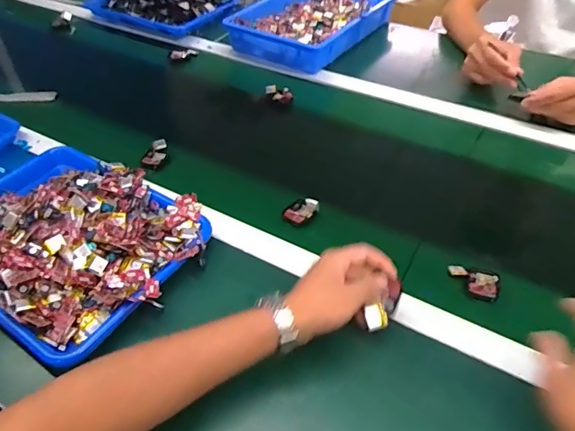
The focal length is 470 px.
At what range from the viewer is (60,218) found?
0.553 meters

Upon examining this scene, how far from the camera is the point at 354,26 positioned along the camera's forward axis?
3.101ft

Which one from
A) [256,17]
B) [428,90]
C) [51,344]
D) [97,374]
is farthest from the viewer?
[256,17]

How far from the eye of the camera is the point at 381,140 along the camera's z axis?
0.794 metres

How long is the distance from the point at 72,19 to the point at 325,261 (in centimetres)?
102.3

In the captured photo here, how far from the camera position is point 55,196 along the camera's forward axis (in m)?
0.566

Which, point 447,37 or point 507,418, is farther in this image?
point 447,37

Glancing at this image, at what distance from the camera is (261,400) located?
0.477 m

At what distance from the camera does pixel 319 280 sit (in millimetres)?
472

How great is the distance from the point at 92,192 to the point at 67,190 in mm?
28

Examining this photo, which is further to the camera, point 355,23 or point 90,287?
point 355,23

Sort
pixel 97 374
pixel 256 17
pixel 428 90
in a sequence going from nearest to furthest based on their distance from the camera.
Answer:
pixel 97 374 → pixel 428 90 → pixel 256 17

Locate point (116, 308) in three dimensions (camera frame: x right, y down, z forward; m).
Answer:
(-0.188, 0.102, 0.512)

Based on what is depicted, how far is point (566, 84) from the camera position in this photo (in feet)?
2.444

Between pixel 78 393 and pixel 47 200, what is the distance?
0.276 metres

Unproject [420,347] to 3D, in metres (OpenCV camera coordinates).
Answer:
(0.136, 0.135, 0.484)

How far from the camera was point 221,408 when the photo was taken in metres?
0.467

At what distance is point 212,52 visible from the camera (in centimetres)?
101.6

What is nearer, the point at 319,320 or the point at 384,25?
the point at 319,320

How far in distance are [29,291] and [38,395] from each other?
0.625 feet

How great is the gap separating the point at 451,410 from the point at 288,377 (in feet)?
0.528

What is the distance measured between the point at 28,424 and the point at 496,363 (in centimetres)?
42.6

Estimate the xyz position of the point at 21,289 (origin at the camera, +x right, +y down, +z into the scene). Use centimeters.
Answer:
(-30.0, 8.4, 52.4)
